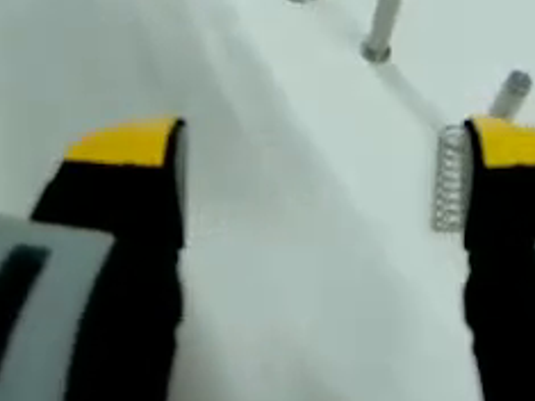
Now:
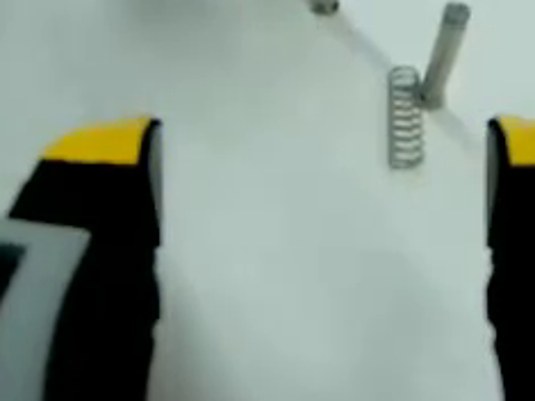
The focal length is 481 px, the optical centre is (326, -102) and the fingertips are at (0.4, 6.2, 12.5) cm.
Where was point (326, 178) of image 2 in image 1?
[366, 236]
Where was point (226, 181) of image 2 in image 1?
[261, 229]
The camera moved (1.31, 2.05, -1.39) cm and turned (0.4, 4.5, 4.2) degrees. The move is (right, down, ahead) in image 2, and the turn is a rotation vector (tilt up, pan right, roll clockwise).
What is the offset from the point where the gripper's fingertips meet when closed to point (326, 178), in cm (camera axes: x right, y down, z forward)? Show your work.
Match in image 1: (366, 236)
Lens distortion: too large to triangulate
Depth by eye ~ 17.3 cm
Right of the camera ~ 0.0 cm
Down from the camera ~ 11.5 cm
Offset = (right, down, depth) - fingertips = (0.0, 11.5, 17.3) - (0.4, 6.2, 12.5) = (-0.4, 5.3, 4.8) cm
Would the fingertips close on that exact spot? no
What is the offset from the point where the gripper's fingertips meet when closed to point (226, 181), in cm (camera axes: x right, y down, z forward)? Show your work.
Match in image 1: (261, 229)
Lens distortion: too large to triangulate
Depth by eye ~ 16.6 cm
Right of the camera ~ -4.0 cm
Down from the camera ~ 11.3 cm
Offset = (right, down, depth) - fingertips = (-4.0, 11.3, 16.6) - (0.4, 6.2, 12.5) = (-4.4, 5.1, 4.1) cm
Would the fingertips close on that exact spot? no
